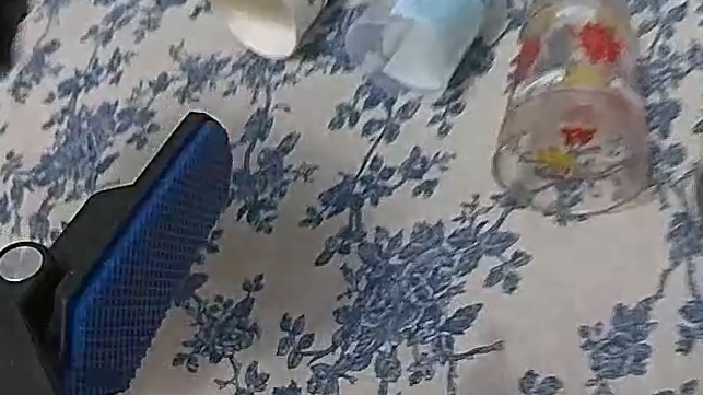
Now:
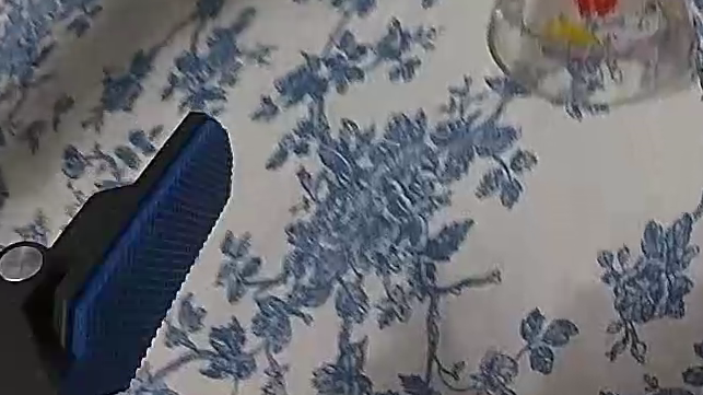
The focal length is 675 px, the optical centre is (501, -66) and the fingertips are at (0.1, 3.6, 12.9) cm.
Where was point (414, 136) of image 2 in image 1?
[434, 239]
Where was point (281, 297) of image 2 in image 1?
[330, 363]
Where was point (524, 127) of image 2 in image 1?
[521, 233]
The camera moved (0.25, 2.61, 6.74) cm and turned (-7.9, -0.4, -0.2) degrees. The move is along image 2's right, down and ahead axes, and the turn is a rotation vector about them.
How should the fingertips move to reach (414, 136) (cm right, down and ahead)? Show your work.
Match in image 1: (434, 239)
Lens distortion: too large to triangulate
Depth by eye ≈ 23.4 cm
Right of the camera ≈ -3.1 cm
Down from the camera ≈ 7.3 cm
From the fingertips = (right, down, depth) − fingertips = (-3.1, 7.3, 23.4) − (0.1, 3.6, 12.9) = (-3.2, 3.7, 10.5) cm
Would the fingertips close on that exact spot? no
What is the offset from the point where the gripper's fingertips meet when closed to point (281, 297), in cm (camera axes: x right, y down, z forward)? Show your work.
Match in image 1: (330, 363)
Lens distortion: large, but it has little effect on this depth
Corrected for the turn = (330, 363) rotated by (7.9, 0.4, 0.2) degrees = (346, 241)
Shift in x = 346 − 281 = 65 px
Pixels from centre = 346 − 501 = -155 px
Depth = (focal length × move right − pixels from centre × move ahead) / shift = (675 × 0.25 − (-155) × 6.74) / 65 = (168.75 − (-1044.7)) / 65 = 1213.45 / 65 = 18.7 cm
Right of the camera ≈ -7.1 cm
Down from the camera ≈ 11.8 cm
From the fingertips = (right, down, depth) − fingertips = (-7.1, 11.8, 18.7) − (0.1, 3.6, 12.9) = (-7.2, 8.2, 5.8) cm
Would the fingertips close on that exact spot? no
